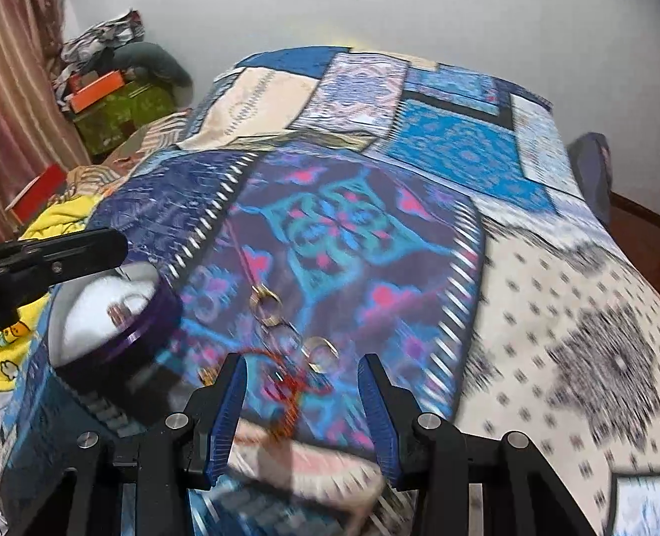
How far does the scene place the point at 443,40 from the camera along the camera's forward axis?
958 mm

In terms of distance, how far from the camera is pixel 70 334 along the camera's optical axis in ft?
0.495

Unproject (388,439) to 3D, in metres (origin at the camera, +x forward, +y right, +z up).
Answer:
(0.074, 0.017, -0.046)

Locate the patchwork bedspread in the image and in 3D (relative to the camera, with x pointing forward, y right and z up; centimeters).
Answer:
[409, 206], at (23.0, 6.2, 4.8)

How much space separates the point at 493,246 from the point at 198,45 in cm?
170.2

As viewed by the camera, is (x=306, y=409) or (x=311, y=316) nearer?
(x=306, y=409)

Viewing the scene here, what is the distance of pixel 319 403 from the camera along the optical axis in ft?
0.518

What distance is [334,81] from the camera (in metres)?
0.558

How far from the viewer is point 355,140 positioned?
1.201 ft

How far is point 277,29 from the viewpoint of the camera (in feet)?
3.557

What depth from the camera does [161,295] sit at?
0.169 meters

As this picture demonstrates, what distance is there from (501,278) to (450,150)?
12.73 inches

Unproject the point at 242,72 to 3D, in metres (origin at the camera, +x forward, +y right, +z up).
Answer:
(0.550, -0.176, 0.428)

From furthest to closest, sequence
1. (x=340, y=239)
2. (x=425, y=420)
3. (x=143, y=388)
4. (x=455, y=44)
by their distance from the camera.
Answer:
(x=455, y=44) > (x=340, y=239) > (x=143, y=388) > (x=425, y=420)

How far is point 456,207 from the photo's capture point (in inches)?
9.21

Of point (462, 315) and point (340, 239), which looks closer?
point (462, 315)

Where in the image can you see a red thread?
(289, 387)

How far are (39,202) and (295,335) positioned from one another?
125.5 centimetres

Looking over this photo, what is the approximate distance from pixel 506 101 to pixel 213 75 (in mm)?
1448
